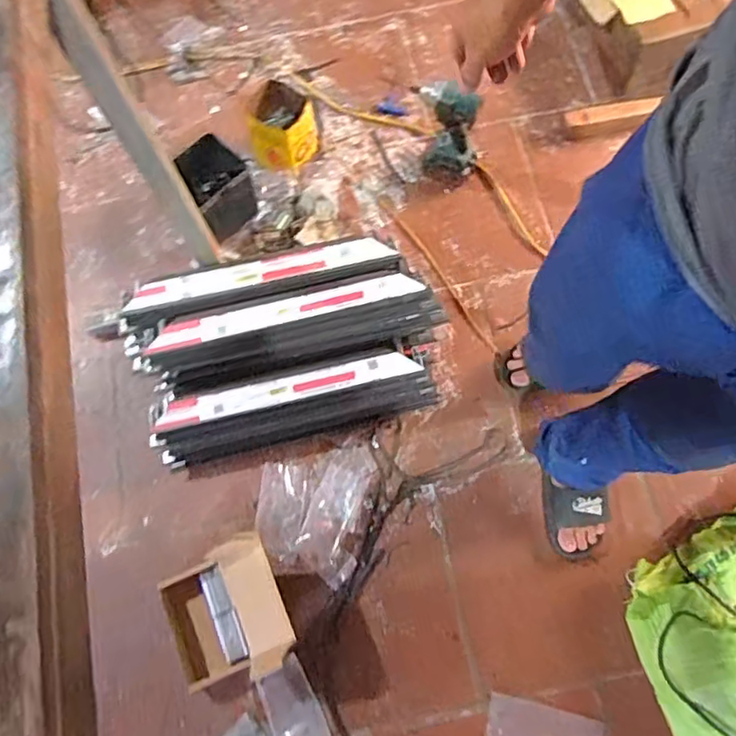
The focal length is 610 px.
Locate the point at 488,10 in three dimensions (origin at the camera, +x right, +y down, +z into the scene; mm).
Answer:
(111, -330, 564)

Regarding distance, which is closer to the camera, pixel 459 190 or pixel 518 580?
pixel 518 580

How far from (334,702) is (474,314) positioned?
2.651ft

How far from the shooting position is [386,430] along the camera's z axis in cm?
124.7

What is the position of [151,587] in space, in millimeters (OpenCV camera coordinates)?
(-430, 437, 1213)

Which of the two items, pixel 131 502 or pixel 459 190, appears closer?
pixel 131 502

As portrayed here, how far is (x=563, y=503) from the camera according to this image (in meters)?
1.122

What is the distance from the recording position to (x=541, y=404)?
123.8cm

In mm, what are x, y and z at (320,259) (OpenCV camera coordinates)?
(-89, -202, 1139)

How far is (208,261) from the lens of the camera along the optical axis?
4.570 ft

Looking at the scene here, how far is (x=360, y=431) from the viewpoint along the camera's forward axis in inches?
48.96

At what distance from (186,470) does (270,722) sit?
1.590 ft

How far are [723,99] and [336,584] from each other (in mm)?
994

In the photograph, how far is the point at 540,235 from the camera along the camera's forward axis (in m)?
1.345

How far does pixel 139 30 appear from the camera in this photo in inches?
63.57

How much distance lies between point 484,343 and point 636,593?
54.7 centimetres

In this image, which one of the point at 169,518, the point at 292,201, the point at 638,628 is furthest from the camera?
the point at 292,201

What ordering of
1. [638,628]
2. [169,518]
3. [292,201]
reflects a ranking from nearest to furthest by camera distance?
[638,628] → [169,518] → [292,201]

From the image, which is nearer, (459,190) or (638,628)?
(638,628)

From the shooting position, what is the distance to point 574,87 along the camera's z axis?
149.5 centimetres

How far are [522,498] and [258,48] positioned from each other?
1291 millimetres

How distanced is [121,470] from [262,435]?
0.331 metres

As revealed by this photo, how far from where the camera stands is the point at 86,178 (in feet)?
4.869
